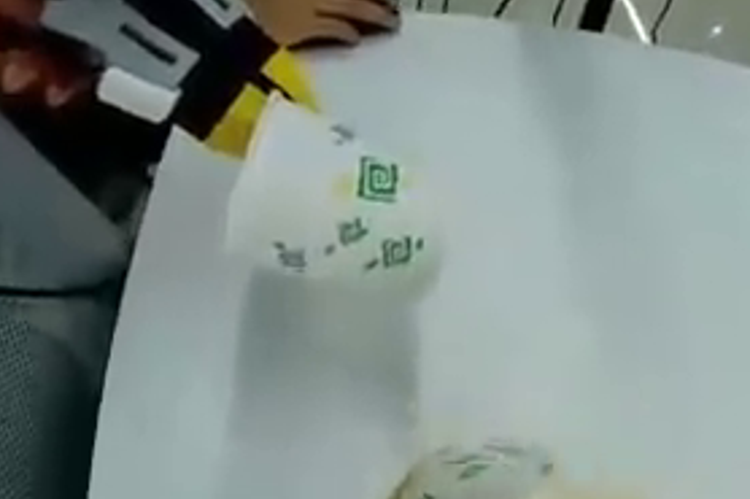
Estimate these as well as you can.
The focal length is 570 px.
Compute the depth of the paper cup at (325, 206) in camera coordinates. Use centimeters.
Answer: 19.4 cm
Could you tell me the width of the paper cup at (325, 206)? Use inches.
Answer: 2.1 in
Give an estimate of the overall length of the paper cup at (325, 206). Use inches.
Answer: 3.2 in
